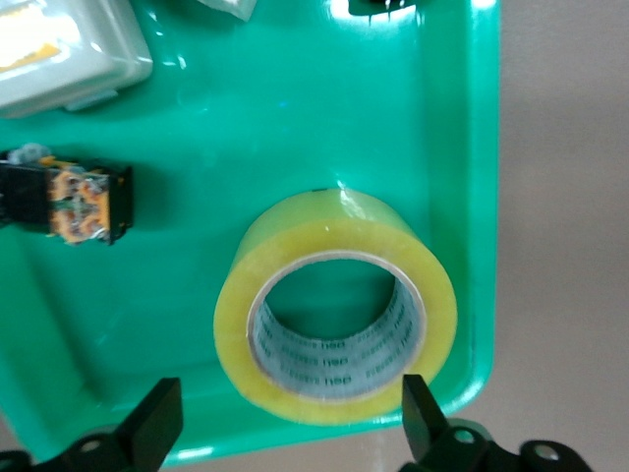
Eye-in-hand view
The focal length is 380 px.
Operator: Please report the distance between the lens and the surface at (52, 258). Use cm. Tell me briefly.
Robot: The z-distance from the camera to the surface at (52, 258) is 19.6 centimetres.
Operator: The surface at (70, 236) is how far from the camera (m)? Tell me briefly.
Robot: In camera coordinates, the surface at (70, 236) has a depth of 0.164 metres.
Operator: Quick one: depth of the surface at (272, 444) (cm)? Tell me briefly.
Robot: The surface at (272, 444) sits 22.6 centimetres from the camera.
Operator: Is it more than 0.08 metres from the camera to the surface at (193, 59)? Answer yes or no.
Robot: Yes.
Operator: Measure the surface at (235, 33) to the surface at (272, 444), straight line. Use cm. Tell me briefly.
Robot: Going straight from the surface at (235, 33) to the surface at (272, 444) covers 22.1 centimetres.
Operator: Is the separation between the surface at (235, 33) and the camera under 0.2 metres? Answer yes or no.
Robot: Yes.
